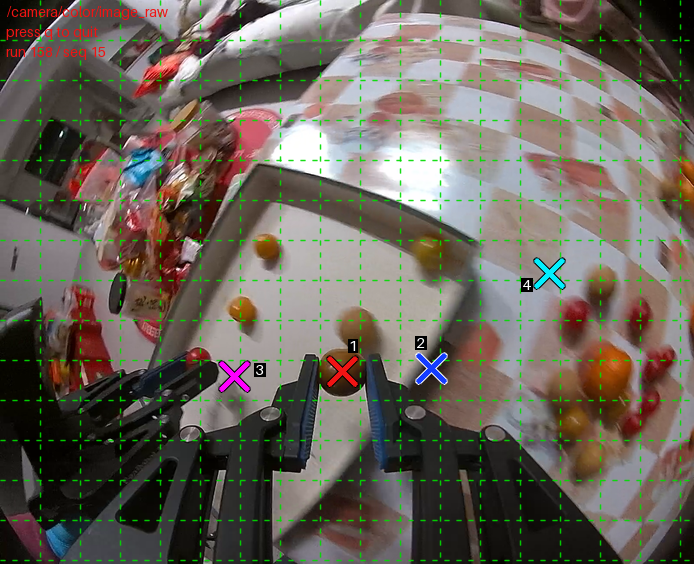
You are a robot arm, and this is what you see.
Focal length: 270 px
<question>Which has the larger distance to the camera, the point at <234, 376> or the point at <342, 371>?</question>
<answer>the point at <234, 376></answer>
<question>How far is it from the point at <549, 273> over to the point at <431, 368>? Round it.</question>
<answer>11 cm</answer>
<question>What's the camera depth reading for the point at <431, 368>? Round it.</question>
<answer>16 cm</answer>
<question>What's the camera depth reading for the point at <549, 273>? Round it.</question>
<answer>14 cm</answer>
